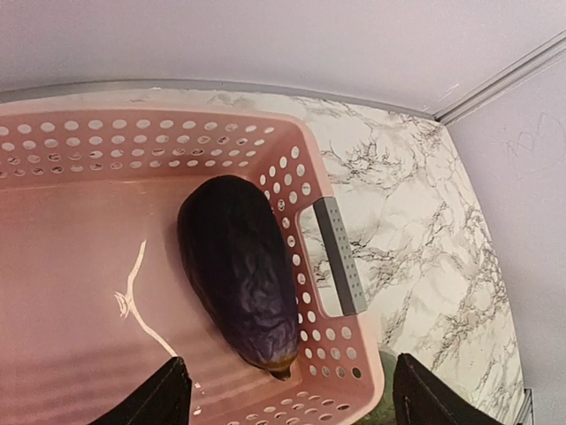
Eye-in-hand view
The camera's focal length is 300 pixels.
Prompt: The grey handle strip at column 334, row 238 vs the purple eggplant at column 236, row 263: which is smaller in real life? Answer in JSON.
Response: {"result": "grey handle strip"}

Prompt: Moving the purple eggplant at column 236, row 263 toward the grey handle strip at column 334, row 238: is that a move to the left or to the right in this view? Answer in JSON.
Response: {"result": "right"}

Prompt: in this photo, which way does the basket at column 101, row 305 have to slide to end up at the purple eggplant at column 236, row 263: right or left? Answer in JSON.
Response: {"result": "right"}

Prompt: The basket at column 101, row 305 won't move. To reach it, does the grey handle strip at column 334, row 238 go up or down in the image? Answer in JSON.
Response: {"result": "down"}

